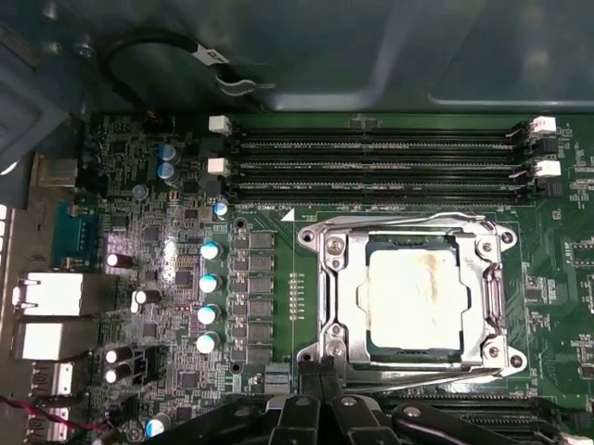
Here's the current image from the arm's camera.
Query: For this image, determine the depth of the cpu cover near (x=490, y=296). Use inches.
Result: 6.4
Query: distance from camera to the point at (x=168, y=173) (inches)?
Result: 6.8
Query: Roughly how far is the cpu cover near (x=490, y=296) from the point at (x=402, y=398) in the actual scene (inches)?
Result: 2.4
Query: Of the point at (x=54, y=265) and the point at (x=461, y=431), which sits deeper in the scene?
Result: point at (x=54, y=265)
